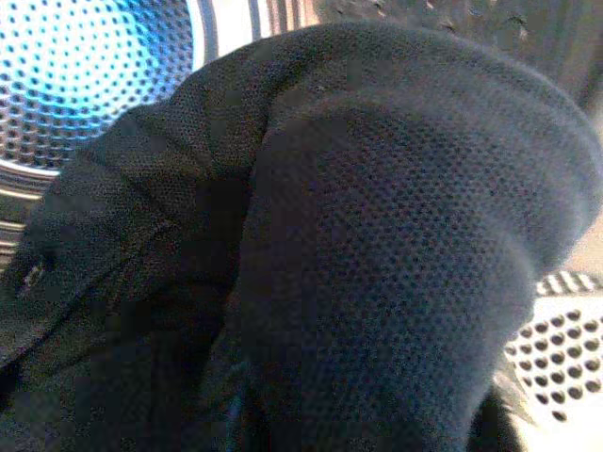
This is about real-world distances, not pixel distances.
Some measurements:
1. How far from pixel [453, 158] is pixel [260, 24]?
approx. 48.7 cm
2. Where along the depth axis is pixel [310, 248], counting from the camera?
approx. 5.5 cm
3. For this image, determine the depth of pixel [135, 50].
approx. 45.8 cm
4. Please identify which of pixel [64, 211] and pixel [260, 24] is nearest the camera.
pixel [64, 211]
5. How far back from the lens is pixel [539, 81]?
approx. 6.2 cm
6. For my depth test, please say which of pixel [130, 79] and pixel [453, 158] is the farther object.
pixel [130, 79]
7. Say how far pixel [310, 248] is from pixel [539, 81].
approx. 4.6 cm
8. Could you work out the distance between pixel [130, 79] and pixel [135, 50]?
approx. 3.5 cm
